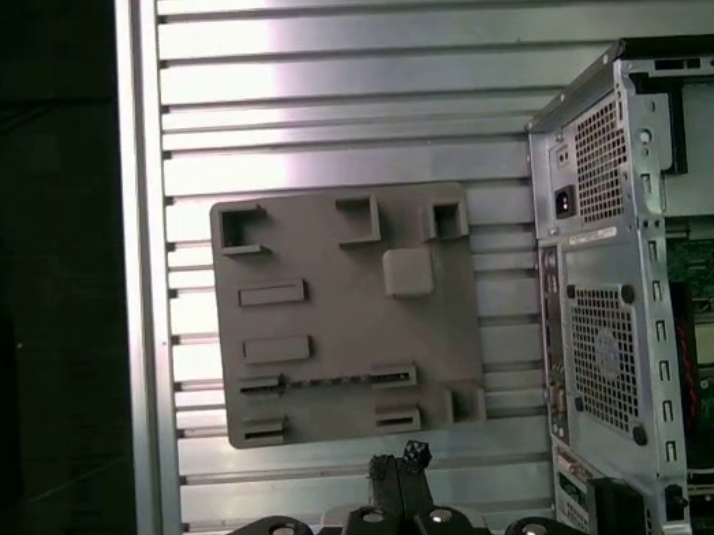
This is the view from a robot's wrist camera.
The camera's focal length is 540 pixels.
Weighing the spot at column 49, row 500 against the spot at column 624, row 134 for camera distance, the nearer is the spot at column 624, row 134.
Measured from the camera, the spot at column 608, row 276 is 0.334 m away.
The distance from the camera to the spot at column 640, row 247 is 0.293 m.
Looking at the spot at column 113, row 389 and the spot at column 436, row 287, the one further back is the spot at column 113, row 389.
From where the picture was taken, the spot at column 537, row 446 is about 0.460 m away.
